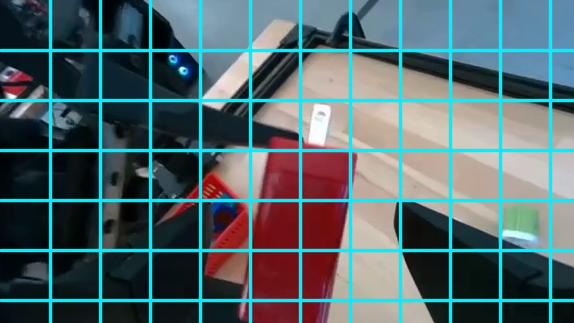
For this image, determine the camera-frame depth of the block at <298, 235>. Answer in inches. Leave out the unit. 3.7
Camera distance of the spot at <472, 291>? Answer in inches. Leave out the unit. 2.8
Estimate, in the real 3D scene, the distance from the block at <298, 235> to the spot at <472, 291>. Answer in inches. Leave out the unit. 1.7
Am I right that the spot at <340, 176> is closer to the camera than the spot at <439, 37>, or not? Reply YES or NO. YES.
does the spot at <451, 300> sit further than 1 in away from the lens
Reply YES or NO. YES.
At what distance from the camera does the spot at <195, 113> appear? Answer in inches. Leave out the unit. 4.5
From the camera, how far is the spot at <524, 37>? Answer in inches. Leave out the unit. 55.9
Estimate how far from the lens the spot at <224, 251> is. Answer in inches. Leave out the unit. 18.8
